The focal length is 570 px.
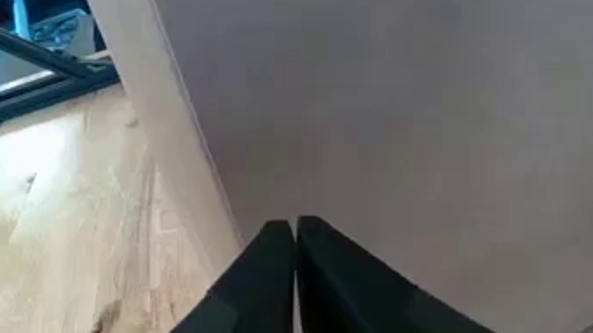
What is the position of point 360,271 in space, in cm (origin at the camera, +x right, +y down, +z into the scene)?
(0.9, 1.5, 8.2)

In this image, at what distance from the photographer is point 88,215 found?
45.3 centimetres

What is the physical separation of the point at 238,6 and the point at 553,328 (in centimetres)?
19.0

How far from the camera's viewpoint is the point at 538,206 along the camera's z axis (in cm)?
20.4

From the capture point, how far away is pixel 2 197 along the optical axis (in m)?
0.519

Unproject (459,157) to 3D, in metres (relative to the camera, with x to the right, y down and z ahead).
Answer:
(0.050, -0.003, 0.179)

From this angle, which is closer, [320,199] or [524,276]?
[320,199]

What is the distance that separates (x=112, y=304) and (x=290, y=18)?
27.0 cm

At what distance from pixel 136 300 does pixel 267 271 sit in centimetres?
29.1

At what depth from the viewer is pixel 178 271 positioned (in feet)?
1.191

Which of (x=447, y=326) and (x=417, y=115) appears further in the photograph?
(x=417, y=115)

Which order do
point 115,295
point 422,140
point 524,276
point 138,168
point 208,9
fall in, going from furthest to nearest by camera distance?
1. point 138,168
2. point 115,295
3. point 524,276
4. point 422,140
5. point 208,9

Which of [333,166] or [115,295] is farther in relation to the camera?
[115,295]

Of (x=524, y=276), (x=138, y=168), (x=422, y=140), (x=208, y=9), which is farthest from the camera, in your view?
(x=138, y=168)

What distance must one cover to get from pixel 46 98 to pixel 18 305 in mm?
401

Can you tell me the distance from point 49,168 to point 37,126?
14.3cm

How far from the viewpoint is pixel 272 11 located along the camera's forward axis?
0.454ft

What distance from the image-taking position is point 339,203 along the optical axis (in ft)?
0.549

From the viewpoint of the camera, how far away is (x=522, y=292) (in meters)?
0.221

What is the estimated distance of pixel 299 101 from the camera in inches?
5.94

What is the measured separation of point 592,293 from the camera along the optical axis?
0.792 ft

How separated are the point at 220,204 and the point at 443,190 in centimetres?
7.1

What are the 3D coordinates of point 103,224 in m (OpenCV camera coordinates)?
(-0.153, 0.045, 0.436)
